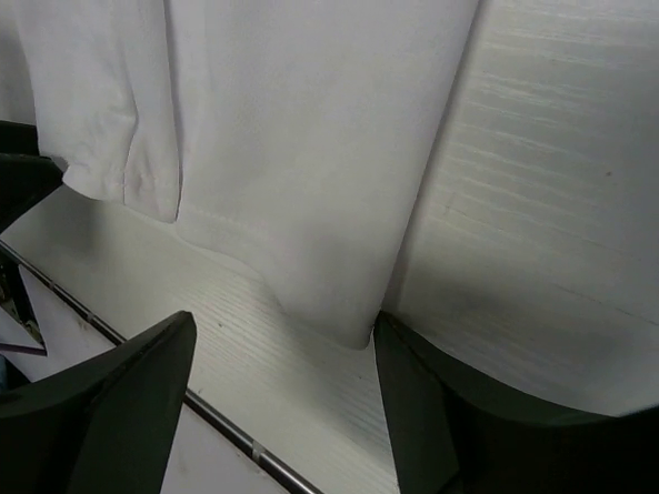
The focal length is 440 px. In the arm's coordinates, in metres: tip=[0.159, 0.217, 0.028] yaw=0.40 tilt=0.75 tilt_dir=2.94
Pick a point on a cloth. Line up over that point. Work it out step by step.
Cloth: at (97, 54)
Going straight down, the gripper lands at: (314, 300)
Error right in the picture ≈ -0.113 m
Error up in the picture ≈ 0.080 m
Picture right, in the arm's axes = (cos(yaw), sin(yaw)) = (cos(0.40), sin(0.40)) = (0.921, 0.389)
Picture up, in the arm's axes = (-sin(yaw), cos(yaw)) = (-0.389, 0.921)
Move = error right · picture right + error up · picture up = -0.113 · (0.921, 0.389) + 0.080 · (-0.389, 0.921) = (-0.135, 0.030) m
New position = tip + move = (0.159, 0.217) + (-0.135, 0.030) = (0.024, 0.247) m
Distance to move = √((-0.135)² + 0.030²) = 0.138 m
Lined up before the move (within 0.02 m)? 0.138 ≥ 0.02, so no
